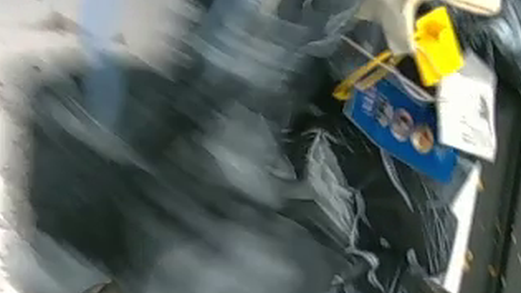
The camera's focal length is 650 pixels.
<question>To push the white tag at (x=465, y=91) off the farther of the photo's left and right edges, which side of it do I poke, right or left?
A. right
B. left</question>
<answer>A</answer>
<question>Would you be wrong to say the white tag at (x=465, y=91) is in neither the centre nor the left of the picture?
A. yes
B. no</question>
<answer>B</answer>
